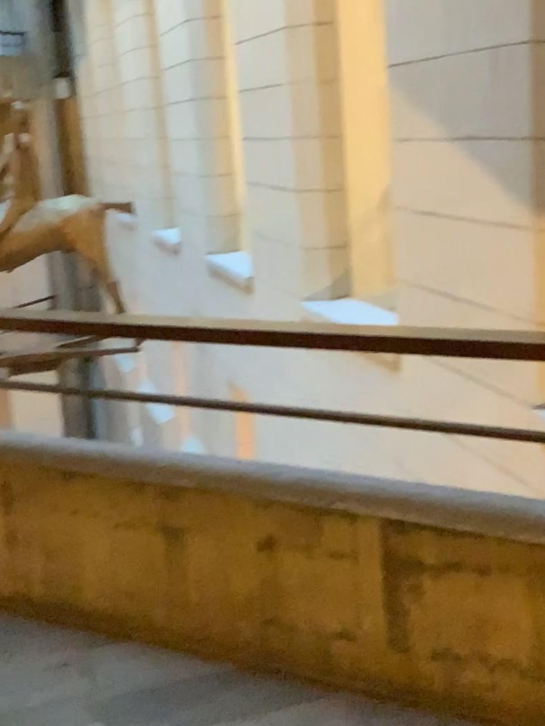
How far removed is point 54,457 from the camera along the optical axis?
3411 mm

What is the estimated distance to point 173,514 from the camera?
318cm

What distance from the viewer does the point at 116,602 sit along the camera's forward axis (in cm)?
336

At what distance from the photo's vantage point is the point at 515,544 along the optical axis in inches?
103

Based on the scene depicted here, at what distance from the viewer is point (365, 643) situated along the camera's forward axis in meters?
2.87

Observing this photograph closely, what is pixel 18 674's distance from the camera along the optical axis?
313cm

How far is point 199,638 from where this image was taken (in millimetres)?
3184

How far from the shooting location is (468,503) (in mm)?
2724

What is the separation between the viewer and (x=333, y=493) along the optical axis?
2.91 meters
